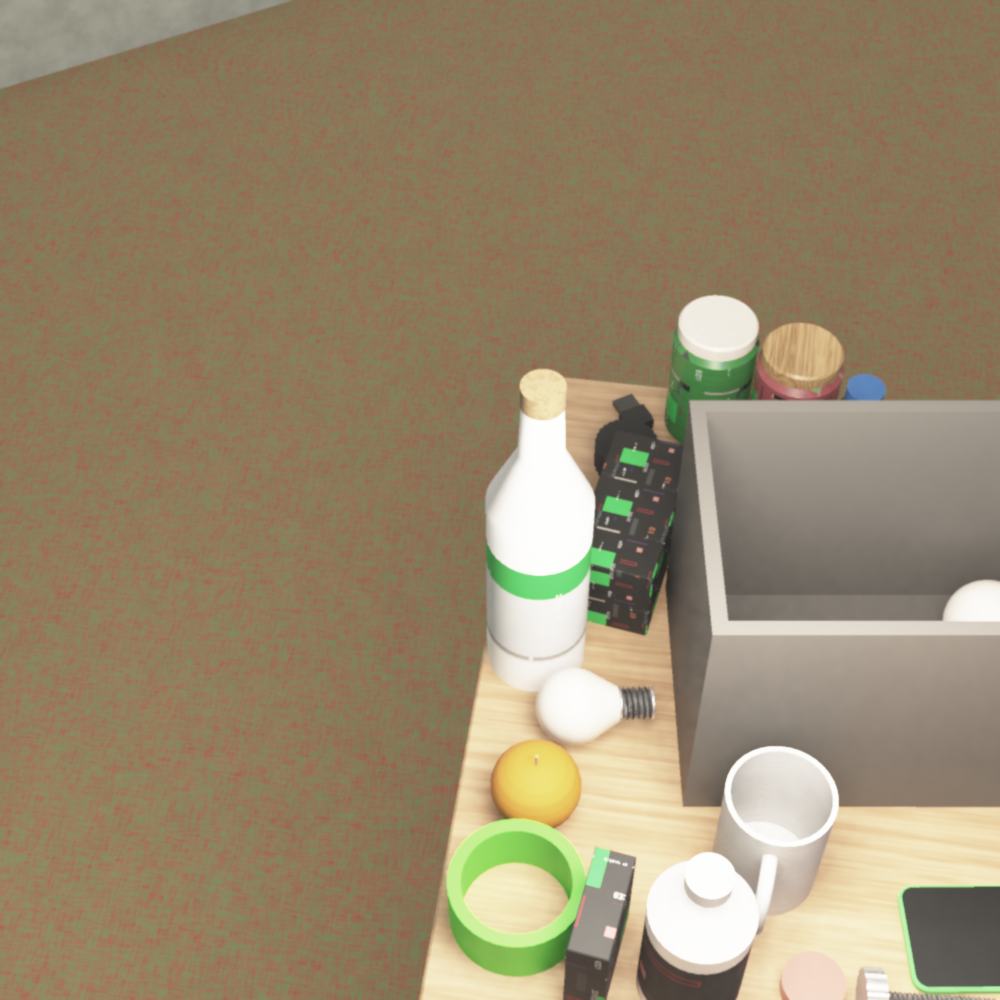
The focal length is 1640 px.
The distance from the bottle at (538,545) to the plug at (633,410) is 34 centimetres.
Looking through the camera, the bottle at (538,545) is about 112 centimetres away.
From where the picture was taken, the jar at (710,357) is about 132 centimetres away.
Between pixel (490,657) and the bulb at (588,705), the distance is 11 centimetres.
The scene depth at the bulb at (588,705) is 119 centimetres.
The plug at (633,410) sits 143 centimetres from the camera.
